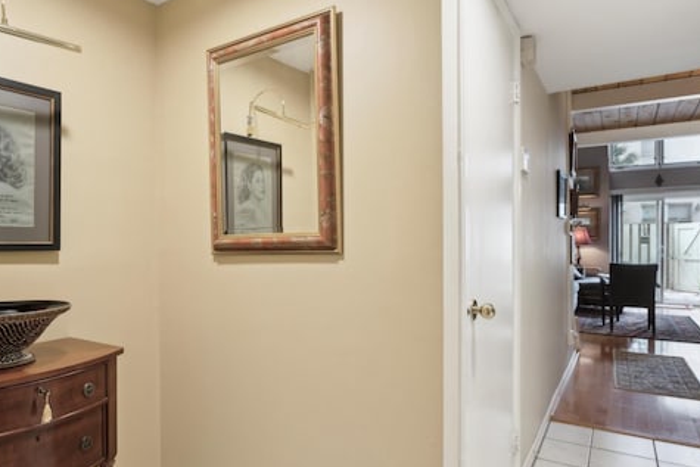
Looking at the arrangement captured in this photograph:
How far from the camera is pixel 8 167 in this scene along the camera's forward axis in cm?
162

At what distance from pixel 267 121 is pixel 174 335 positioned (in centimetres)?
102

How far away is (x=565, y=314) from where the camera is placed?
417 centimetres

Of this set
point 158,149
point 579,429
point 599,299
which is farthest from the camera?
point 599,299

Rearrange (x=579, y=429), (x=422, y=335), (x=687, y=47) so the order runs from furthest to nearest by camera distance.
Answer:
(x=579, y=429) > (x=687, y=47) > (x=422, y=335)

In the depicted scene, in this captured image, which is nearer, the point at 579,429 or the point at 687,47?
the point at 687,47

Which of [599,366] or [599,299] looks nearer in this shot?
[599,366]

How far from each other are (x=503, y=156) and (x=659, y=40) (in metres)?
1.22

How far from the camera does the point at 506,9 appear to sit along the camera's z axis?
7.13ft

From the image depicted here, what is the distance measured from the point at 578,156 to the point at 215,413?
32.0 ft

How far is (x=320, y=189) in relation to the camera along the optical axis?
1.67 meters

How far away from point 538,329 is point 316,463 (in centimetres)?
175

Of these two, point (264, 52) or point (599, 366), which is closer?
point (264, 52)

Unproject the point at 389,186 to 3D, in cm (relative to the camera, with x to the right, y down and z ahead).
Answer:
(13, -15, 159)

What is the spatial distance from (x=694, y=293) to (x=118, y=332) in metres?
10.6

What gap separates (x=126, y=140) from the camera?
6.65 feet

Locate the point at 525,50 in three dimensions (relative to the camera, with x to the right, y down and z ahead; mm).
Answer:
(871, -913, 2513)

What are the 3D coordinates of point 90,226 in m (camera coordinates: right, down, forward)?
(-1.04, -0.03, 1.88)

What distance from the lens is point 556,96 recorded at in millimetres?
3818

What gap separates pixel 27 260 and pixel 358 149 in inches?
49.1

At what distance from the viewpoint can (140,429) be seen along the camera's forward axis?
206 centimetres

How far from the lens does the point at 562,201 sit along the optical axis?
12.8ft

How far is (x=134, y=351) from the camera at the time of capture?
6.73 ft
